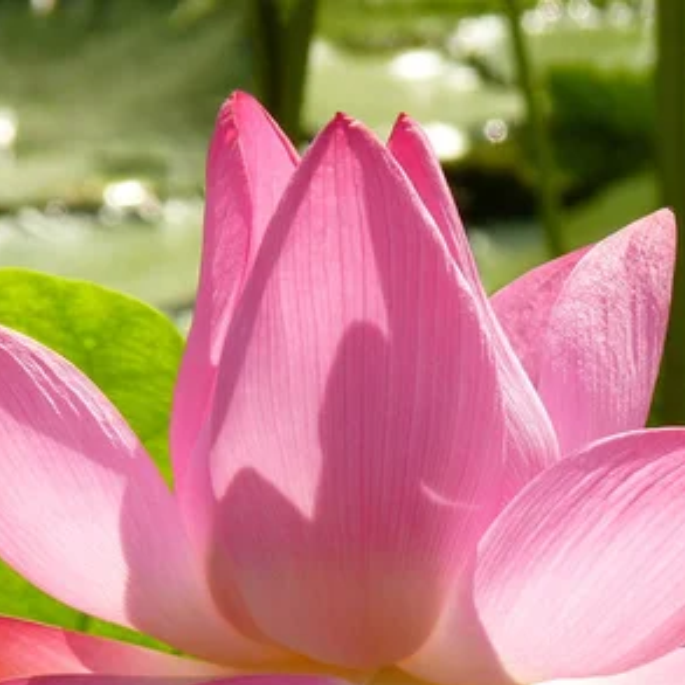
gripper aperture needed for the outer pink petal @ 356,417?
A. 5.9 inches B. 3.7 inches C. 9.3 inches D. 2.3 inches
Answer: D. 2.3 inches
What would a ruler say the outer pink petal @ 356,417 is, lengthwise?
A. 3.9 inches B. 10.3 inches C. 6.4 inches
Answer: A. 3.9 inches
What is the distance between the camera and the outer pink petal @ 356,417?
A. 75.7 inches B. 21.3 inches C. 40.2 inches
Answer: B. 21.3 inches
